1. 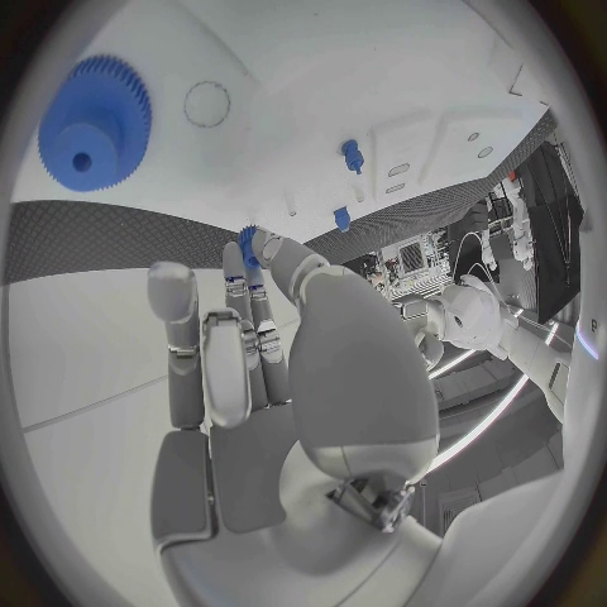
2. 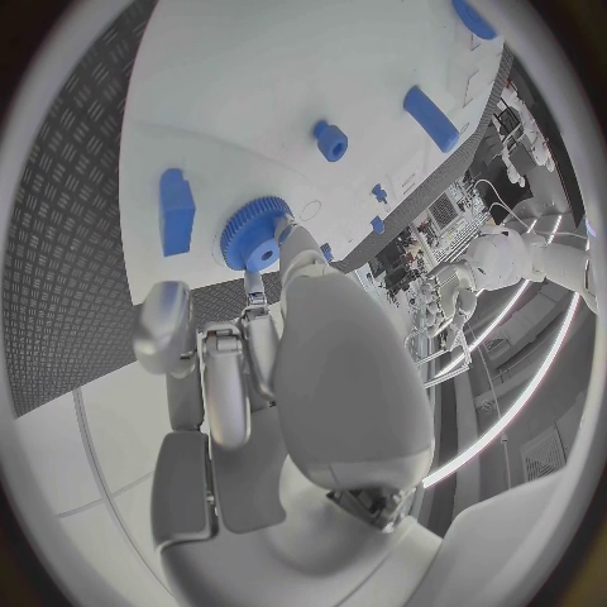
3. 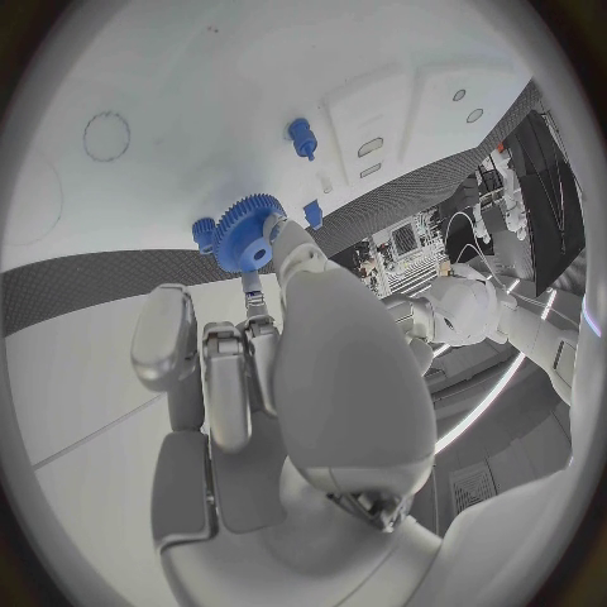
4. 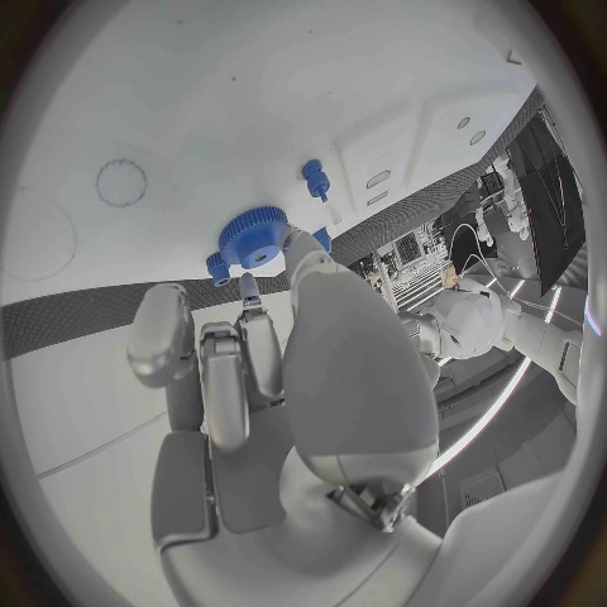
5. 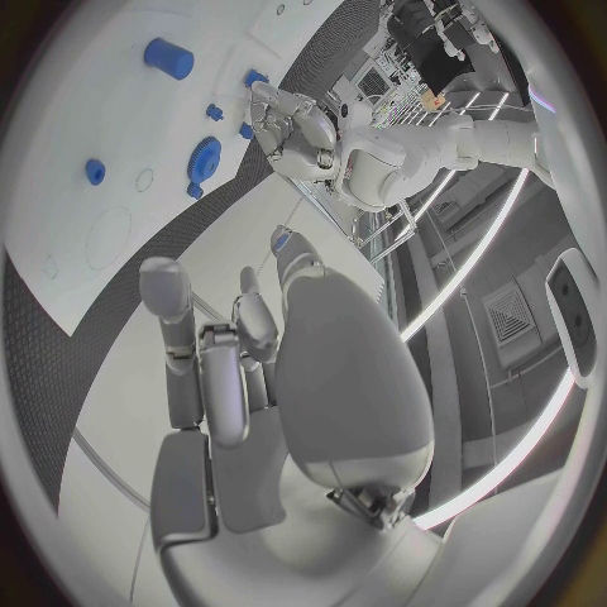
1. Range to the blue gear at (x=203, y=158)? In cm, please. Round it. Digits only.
18
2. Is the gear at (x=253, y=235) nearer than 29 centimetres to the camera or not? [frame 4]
yes
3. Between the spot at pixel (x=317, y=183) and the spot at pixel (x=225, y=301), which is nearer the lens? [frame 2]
spot at pixel (x=317, y=183)
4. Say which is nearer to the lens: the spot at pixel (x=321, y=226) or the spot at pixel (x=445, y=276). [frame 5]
spot at pixel (x=321, y=226)
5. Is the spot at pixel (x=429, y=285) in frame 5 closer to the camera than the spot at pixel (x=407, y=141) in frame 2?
no
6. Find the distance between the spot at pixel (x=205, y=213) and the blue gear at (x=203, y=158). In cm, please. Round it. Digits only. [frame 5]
18
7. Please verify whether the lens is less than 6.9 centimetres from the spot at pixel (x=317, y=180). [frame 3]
no
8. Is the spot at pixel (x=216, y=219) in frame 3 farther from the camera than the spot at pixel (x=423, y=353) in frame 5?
no
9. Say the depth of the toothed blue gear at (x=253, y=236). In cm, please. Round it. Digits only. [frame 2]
12
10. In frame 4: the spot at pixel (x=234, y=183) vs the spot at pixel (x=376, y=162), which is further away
spot at pixel (x=376, y=162)
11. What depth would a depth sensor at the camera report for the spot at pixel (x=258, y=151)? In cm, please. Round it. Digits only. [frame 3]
10
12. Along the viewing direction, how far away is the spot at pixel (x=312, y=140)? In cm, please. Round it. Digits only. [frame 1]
10
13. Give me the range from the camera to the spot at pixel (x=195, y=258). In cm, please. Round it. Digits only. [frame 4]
13
